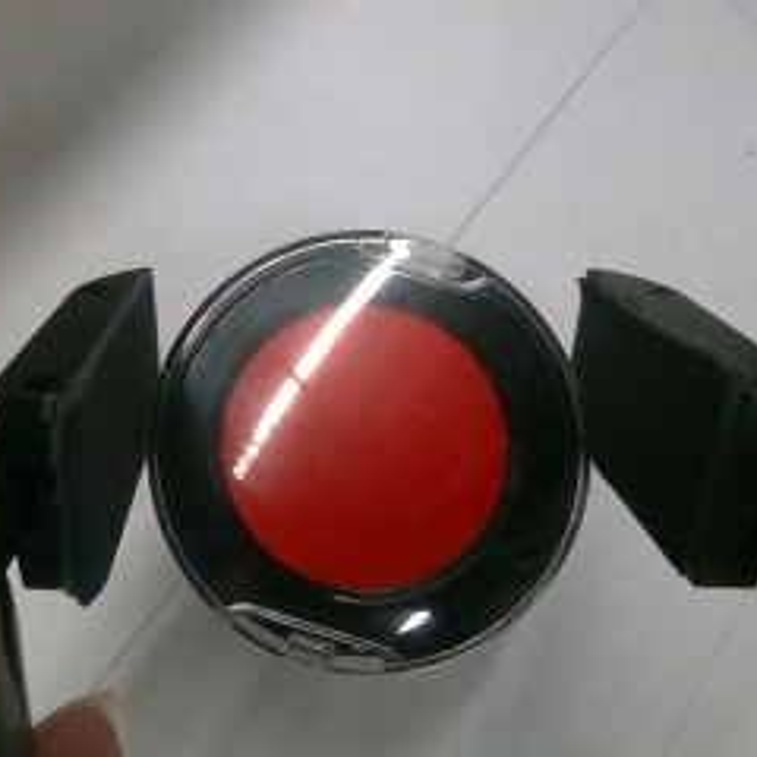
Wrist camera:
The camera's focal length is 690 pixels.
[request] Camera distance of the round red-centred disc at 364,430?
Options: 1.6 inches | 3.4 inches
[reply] 3.4 inches
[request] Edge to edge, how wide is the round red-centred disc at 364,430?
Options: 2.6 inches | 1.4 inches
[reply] 1.4 inches
